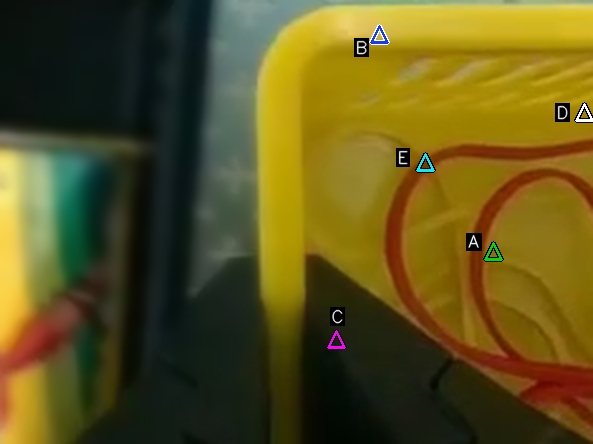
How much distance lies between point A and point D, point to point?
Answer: About 2.9 centimetres.
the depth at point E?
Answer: About 15.1 centimetres.
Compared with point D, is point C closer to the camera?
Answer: Yes.
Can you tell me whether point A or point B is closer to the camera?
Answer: Point B.
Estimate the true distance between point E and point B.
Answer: About 6.2 centimetres.
